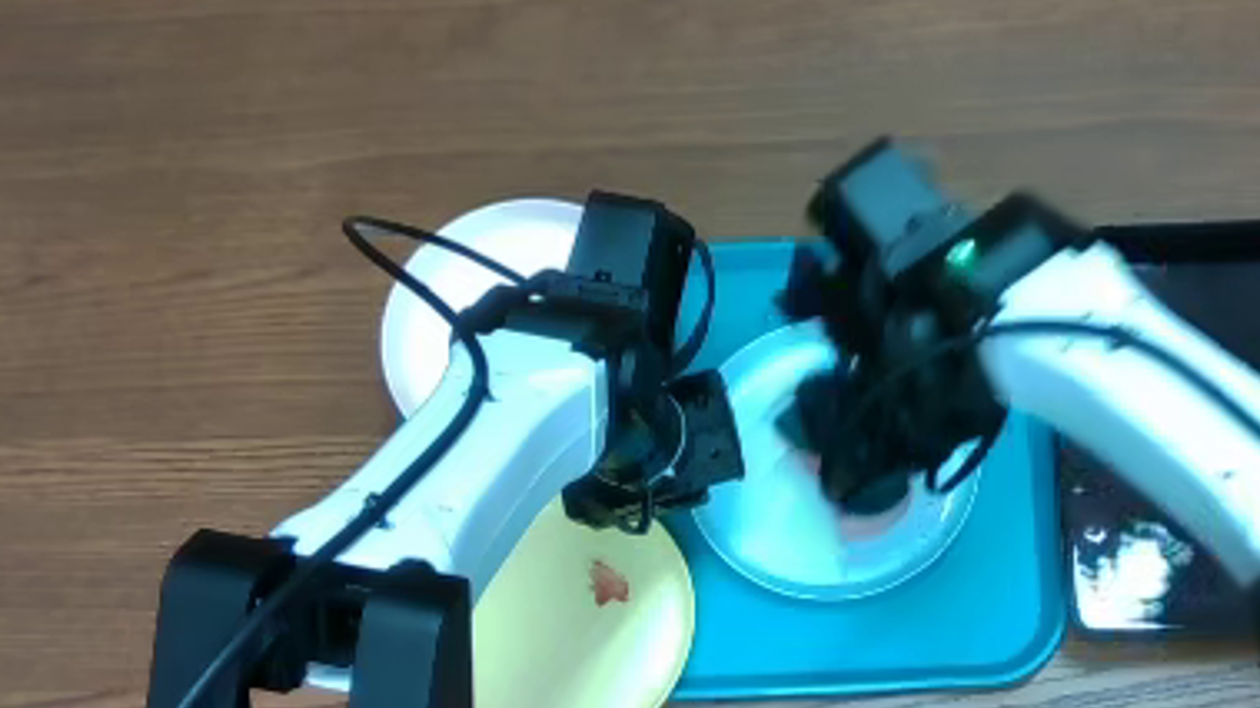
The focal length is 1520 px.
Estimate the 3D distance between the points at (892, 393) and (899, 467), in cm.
4.8
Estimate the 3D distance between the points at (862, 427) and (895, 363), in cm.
4.7
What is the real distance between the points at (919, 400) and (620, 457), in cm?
15.1
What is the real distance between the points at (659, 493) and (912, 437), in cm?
14.8
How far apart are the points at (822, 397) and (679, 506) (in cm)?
11.5
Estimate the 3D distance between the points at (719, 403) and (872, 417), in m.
0.100
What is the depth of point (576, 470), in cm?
63.5
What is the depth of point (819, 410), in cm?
78.2
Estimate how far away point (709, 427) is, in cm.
83.1
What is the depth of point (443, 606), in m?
0.467
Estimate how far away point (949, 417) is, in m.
0.749
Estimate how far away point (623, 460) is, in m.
0.759
